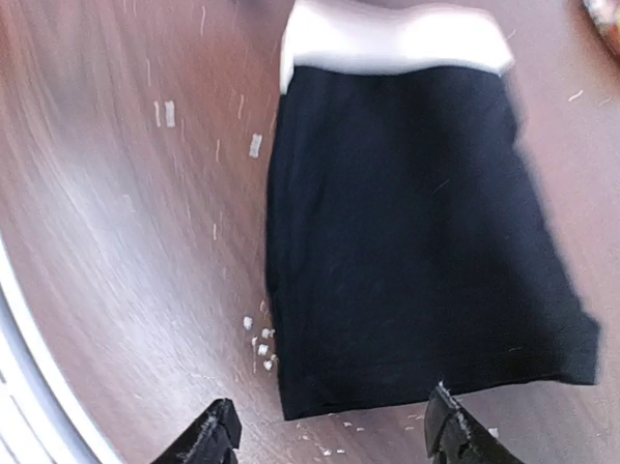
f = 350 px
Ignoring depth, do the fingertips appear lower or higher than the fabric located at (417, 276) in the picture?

lower

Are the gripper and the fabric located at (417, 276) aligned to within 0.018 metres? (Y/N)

N

